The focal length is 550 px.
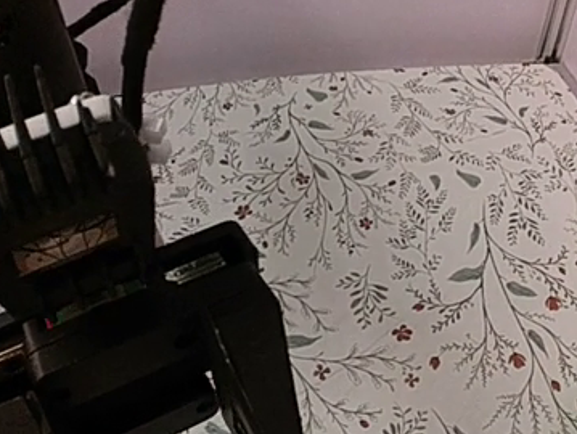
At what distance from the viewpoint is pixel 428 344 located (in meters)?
0.46

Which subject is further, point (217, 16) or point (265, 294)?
point (217, 16)

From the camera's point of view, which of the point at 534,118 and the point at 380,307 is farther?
the point at 534,118

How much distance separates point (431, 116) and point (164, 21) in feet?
1.25

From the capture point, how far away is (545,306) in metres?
0.47

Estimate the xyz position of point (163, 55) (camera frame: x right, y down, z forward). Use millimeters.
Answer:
(-183, -230, 755)

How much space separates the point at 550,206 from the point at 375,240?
20.2 centimetres

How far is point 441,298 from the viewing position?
0.49 meters

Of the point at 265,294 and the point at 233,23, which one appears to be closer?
the point at 265,294

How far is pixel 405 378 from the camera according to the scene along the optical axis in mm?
438

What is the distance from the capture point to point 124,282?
0.15 metres

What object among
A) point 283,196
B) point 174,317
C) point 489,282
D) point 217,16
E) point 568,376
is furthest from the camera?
point 217,16

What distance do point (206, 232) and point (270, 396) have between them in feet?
0.17

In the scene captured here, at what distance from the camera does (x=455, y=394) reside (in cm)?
42.3

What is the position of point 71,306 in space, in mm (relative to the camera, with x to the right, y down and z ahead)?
(-59, 24, 141)

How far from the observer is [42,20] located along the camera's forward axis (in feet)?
0.49

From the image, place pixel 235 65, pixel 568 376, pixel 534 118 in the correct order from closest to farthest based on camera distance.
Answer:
pixel 568 376, pixel 534 118, pixel 235 65

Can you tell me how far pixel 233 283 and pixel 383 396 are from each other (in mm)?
321

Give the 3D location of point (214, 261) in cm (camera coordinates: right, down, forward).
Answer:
(-2.2, 1.3, 15.8)

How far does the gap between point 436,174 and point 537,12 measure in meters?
0.37

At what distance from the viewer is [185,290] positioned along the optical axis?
0.483 feet

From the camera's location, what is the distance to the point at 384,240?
1.750 feet

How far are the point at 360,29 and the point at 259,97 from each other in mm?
187
